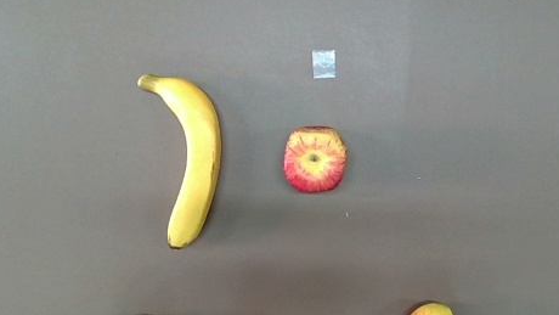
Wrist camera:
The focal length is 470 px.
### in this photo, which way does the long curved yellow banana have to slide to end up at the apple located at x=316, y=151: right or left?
right

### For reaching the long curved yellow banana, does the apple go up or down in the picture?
up

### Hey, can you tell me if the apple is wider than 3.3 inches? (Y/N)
N

